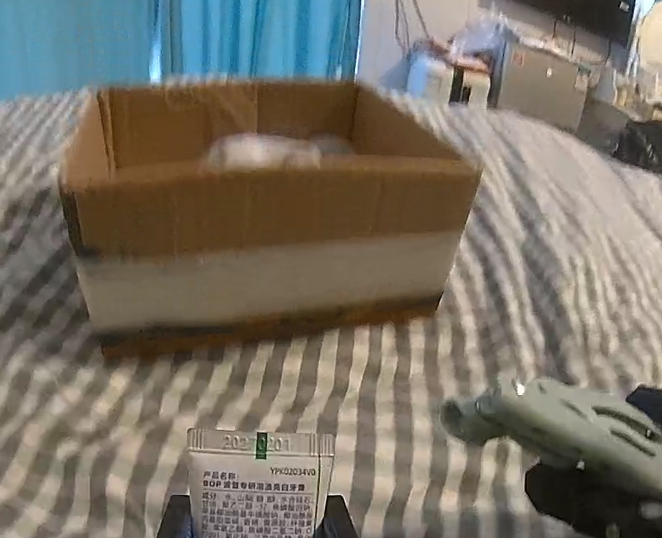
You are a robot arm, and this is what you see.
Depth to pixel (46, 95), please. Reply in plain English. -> From the lens, pixel (46, 95) is about 64.5 cm away.
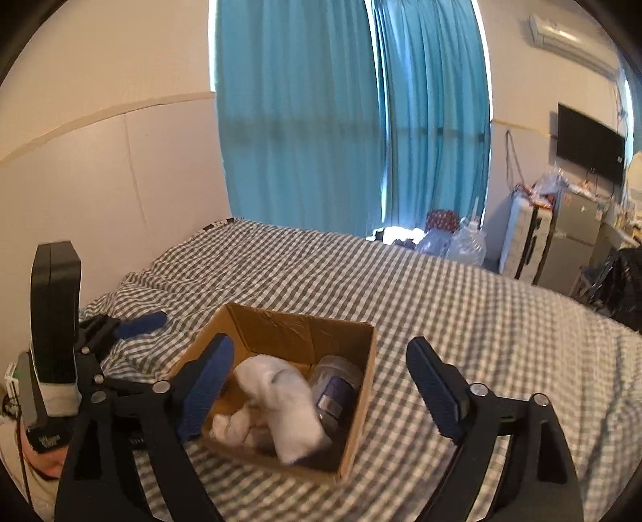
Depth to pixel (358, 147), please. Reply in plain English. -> From the lens, pixel (358, 147) is about 157.2 cm away.
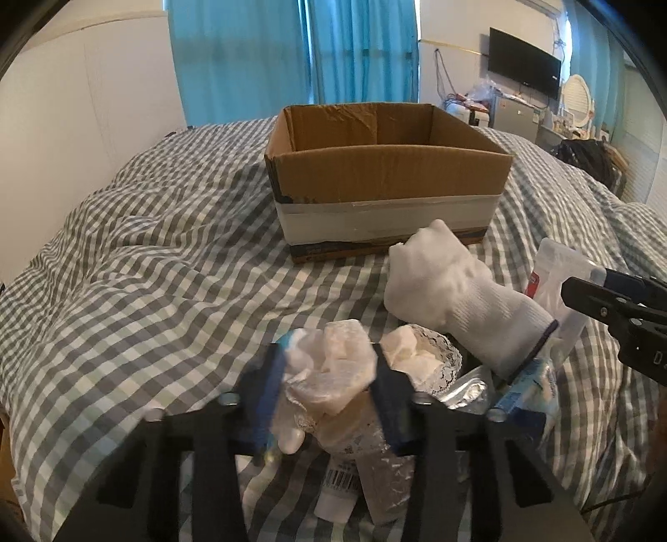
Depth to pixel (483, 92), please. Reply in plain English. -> From the lens, pixel (483, 92) is about 121.0 cm away.
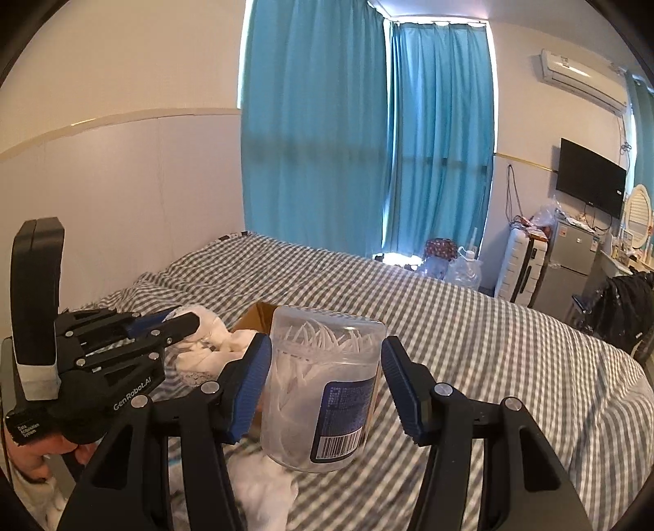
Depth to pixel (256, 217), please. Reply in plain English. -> From the lens, pixel (256, 217) is about 103.6 cm away.
